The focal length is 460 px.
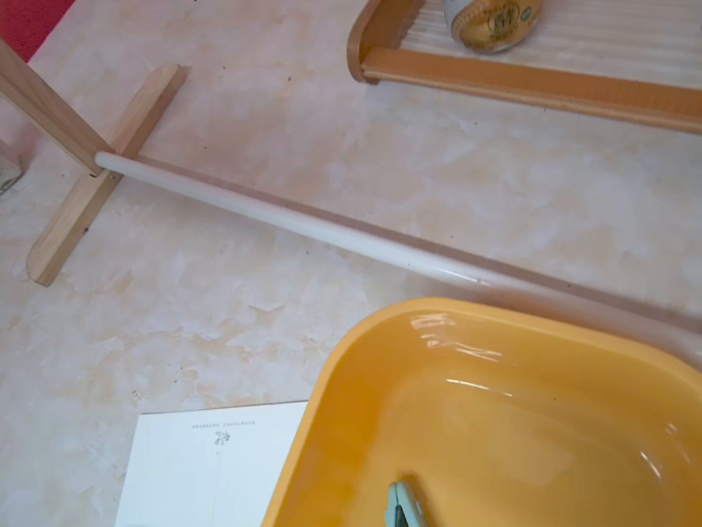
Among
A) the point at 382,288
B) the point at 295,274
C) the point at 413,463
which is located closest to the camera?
the point at 413,463

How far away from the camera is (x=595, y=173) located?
0.27 m

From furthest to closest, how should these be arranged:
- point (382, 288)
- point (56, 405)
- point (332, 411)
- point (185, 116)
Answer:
point (185, 116)
point (56, 405)
point (382, 288)
point (332, 411)

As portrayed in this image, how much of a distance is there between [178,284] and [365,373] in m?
0.19

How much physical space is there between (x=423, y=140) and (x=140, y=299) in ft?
0.78

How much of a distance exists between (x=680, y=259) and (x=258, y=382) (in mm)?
244

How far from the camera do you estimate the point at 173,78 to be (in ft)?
1.49

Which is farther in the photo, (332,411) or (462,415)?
(462,415)

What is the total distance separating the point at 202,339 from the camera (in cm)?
31.3

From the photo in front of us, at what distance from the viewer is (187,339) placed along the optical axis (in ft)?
1.04

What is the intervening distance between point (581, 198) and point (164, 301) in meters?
0.29

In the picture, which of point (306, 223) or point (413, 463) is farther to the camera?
point (306, 223)

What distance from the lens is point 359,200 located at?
321 millimetres

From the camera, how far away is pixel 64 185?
45.8cm

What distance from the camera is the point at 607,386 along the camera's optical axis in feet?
0.63

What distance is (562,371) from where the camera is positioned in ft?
0.65

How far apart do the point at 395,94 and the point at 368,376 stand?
0.723 feet

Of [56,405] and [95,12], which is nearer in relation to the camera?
[56,405]

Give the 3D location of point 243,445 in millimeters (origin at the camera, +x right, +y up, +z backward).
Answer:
(-65, -103, -267)

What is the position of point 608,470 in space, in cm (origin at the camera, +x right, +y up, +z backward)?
(11.6, -8.7, -19.6)

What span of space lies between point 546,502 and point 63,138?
0.42 metres

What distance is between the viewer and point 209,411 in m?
0.28

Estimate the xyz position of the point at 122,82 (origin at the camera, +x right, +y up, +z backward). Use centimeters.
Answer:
(-23.9, 17.4, -49.9)
